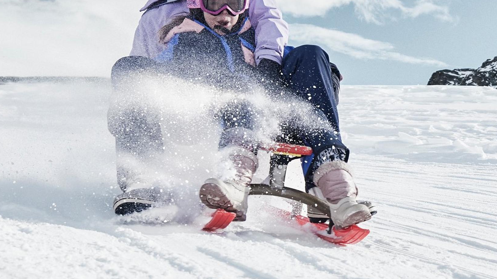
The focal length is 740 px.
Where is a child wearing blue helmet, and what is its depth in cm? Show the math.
Location: (234, 72)
Endpoints: (173, 18), (337, 226)
Size in the image = √((337 − 173)² + (226 − 18)²) = 265 px
Physical size ≈ 107.8 cm
Depth = focal length × physical size / size in the image = 740 × 107.8 / 265 = 301.0 cm
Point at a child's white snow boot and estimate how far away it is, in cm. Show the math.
Location: (339, 194)
Endpoints: (323, 164), (357, 223)
Size in the image = √((357 − 323)² + (223 − 164)²) = 68 px
Physical size ≈ 24.4 cm
Depth = focal length × physical size / size in the image = 740 × 24.4 / 68 = 265.5 cm
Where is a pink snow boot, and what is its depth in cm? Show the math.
Location: (231, 183)
Endpoints: (221, 209), (248, 148)
Size in the image = √((248 − 221)² + (209 − 148)²) = 67 px
Physical size ≈ 23.3 cm
Depth = focal length × physical size / size in the image = 740 × 23.3 / 67 = 257.3 cm
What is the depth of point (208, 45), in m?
3.066
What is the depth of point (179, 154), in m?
2.989
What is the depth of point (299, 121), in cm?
290.4
